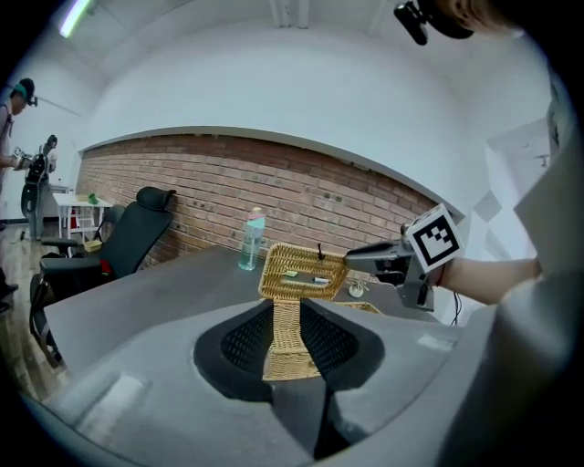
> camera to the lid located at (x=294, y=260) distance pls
0.248 m
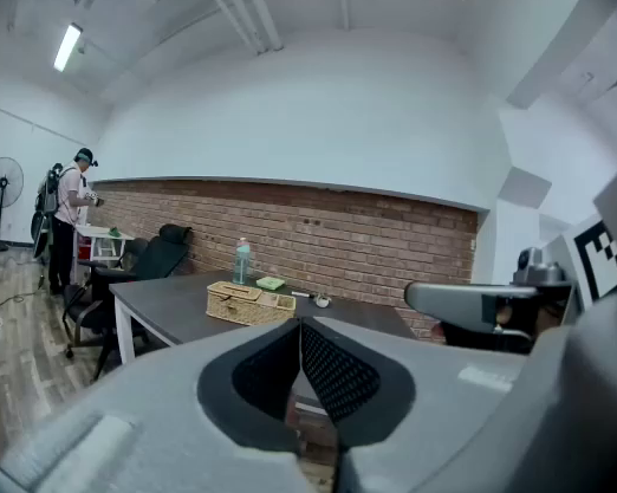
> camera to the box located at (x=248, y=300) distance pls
0.576 m
